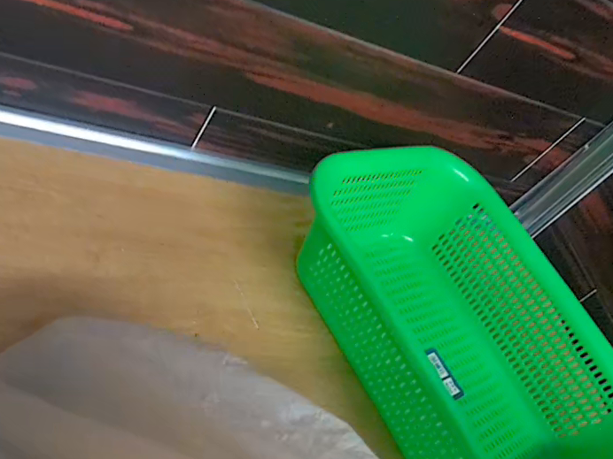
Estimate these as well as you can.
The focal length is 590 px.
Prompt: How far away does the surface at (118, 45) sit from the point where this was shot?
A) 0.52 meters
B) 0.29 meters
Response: A

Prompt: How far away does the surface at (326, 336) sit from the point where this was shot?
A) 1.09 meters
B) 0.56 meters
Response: B

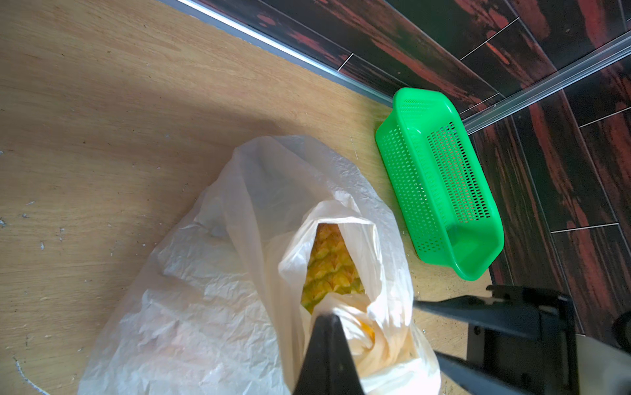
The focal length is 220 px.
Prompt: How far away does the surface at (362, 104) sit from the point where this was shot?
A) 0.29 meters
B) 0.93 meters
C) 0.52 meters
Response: C

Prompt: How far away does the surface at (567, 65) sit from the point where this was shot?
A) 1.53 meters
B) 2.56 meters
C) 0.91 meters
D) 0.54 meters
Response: D

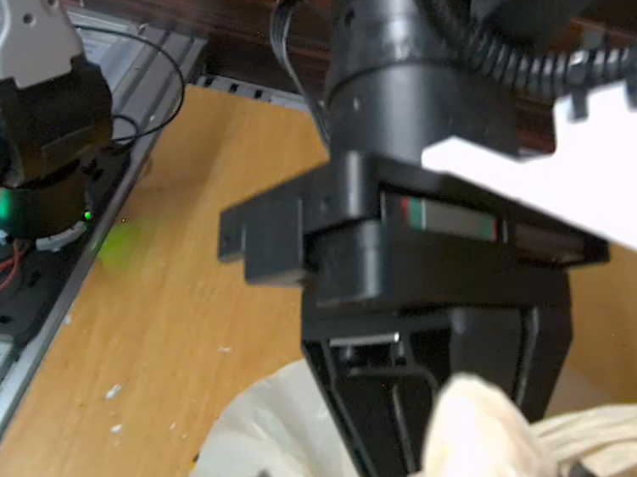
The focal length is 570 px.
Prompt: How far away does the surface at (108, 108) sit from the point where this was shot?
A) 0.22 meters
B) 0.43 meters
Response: B

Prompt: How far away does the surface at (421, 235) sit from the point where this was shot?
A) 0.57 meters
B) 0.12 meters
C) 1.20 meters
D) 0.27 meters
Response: B

